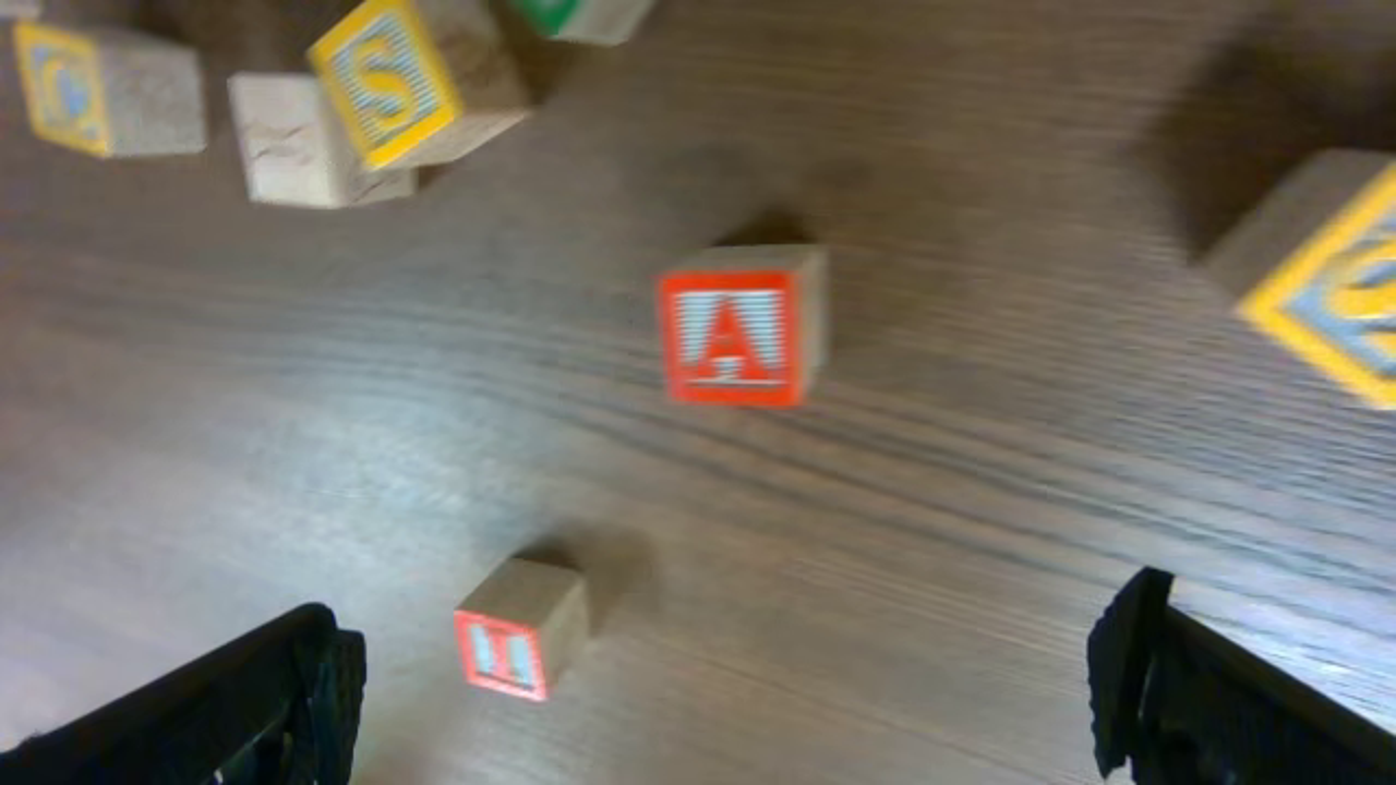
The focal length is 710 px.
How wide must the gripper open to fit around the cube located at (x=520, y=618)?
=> roughly 42 millimetres
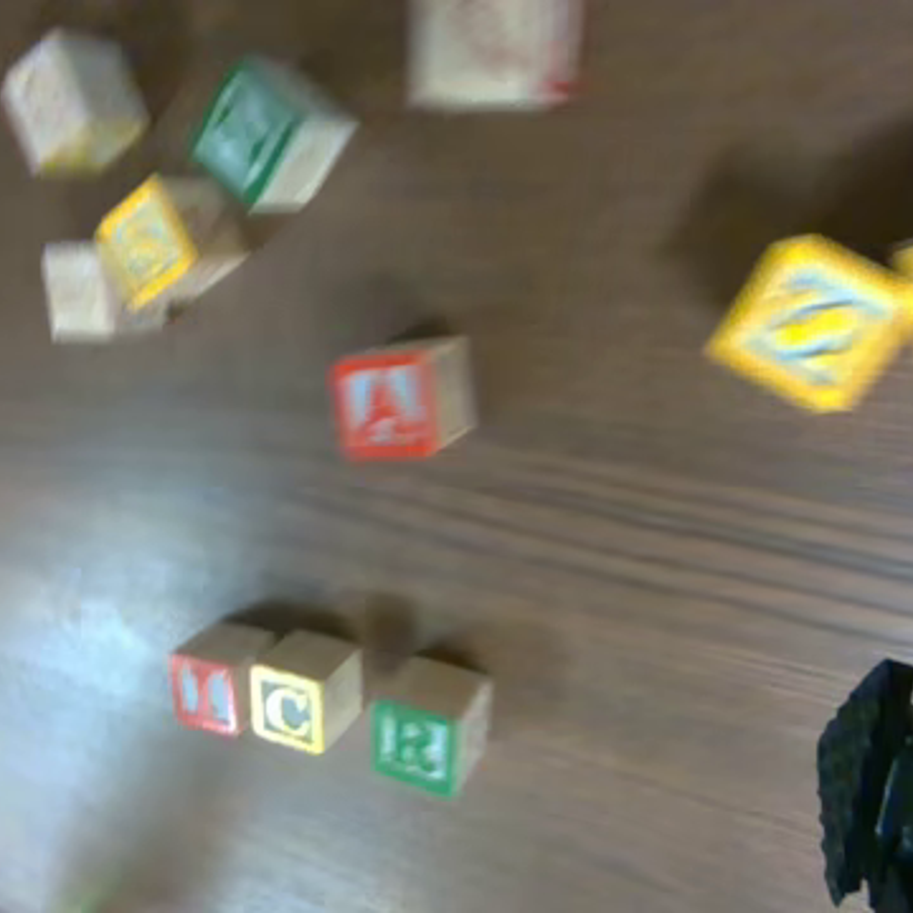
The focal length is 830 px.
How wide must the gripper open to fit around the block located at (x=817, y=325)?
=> roughly 34 millimetres
